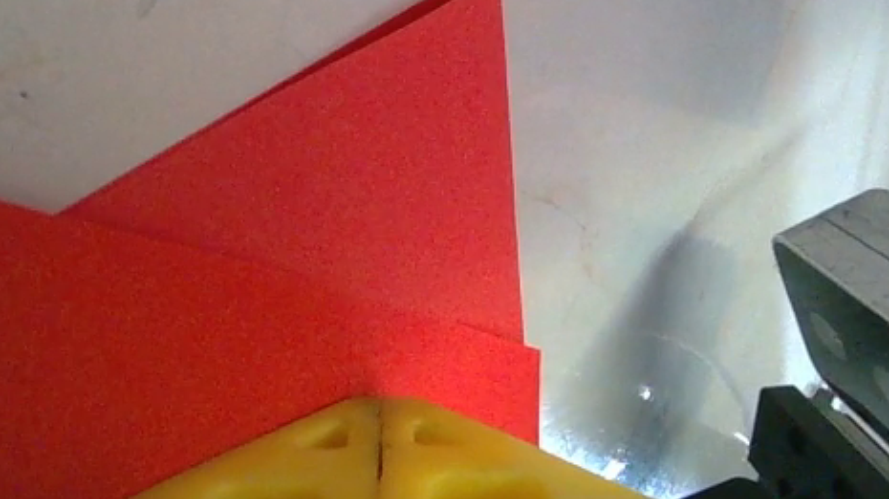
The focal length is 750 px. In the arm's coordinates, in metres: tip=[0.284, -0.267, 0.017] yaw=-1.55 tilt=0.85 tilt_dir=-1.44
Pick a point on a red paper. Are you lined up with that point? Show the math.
Red paper: pixel (360, 178)
Going straight down, the gripper lands at: (368, 430)
Offset right in the image ≈ -0.002 m
Offset up in the image ≈ 0.035 m
Image right, in the arm's axes = (cos(yaw), sin(yaw)) = (cos(-1.55), sin(-1.55)) = (0.021, -1.000)
Image up, in the arm's axes = (-sin(yaw), cos(yaw)) = (1.000, 0.021)
Move = offset right × image right + offset up × image up = -0.002 × (0.021, -1.000) + 0.035 × (1.000, 0.021) = (0.035, 0.003) m
New position = tip + move = (0.284, -0.267) + (0.035, 0.003) = (0.319, -0.264) m
Length of the move = √(0.035² + 0.003²) = 0.035 m
Lined up (within 0.02 m)? 0.035 ≥ 0.02, so no
